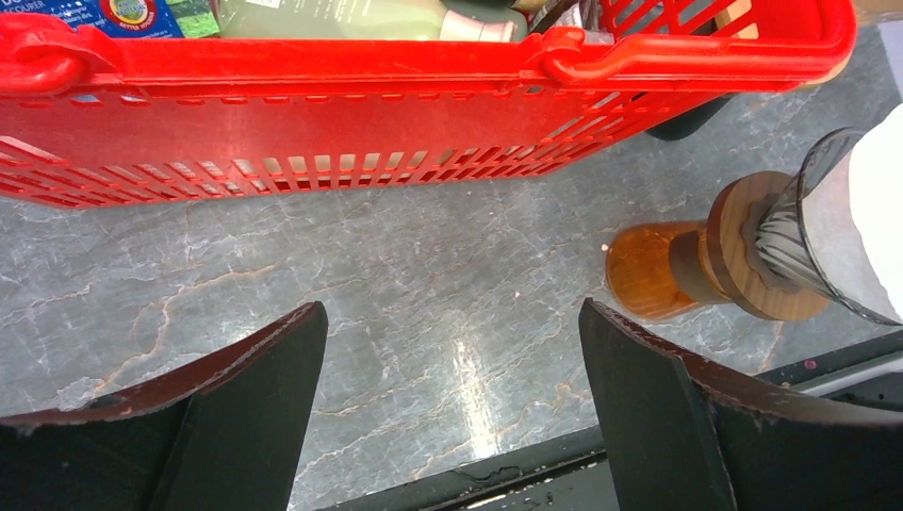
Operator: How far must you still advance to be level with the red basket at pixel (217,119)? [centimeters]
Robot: 8.9
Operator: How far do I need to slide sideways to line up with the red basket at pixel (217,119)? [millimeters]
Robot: left: 101
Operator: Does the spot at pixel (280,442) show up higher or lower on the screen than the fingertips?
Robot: lower
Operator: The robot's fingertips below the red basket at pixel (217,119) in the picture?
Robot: yes
